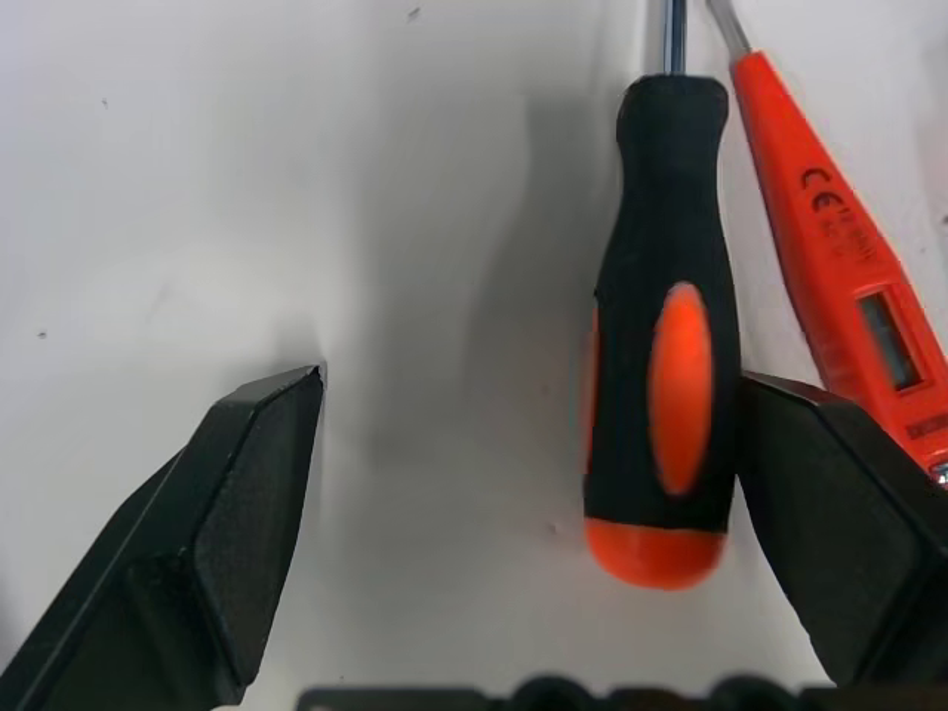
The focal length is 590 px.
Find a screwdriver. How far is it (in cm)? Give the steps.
Position in the image: (667, 344)
Endpoints: (595, 290), (733, 298)
Size in pixels = √((733 − 595)² + (298 − 290)²) = 138 px
True size ≈ 2.2 cm
Distance from the camera = focal length × true size / size in pixels = 590 × 2.2 / 138 = 9.4 cm
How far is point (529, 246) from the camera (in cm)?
10.7
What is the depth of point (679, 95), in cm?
9.8
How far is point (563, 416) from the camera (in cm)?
10.1
